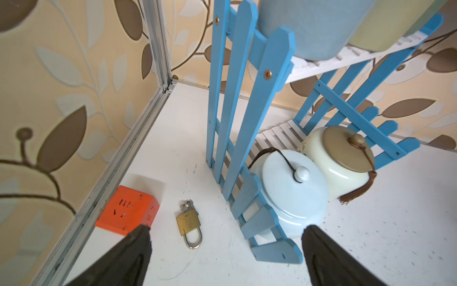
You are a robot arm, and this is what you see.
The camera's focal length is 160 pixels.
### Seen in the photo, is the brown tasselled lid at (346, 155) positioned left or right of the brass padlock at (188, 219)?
right

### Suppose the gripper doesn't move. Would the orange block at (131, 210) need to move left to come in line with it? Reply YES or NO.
NO.

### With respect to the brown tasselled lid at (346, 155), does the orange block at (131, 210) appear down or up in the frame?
down

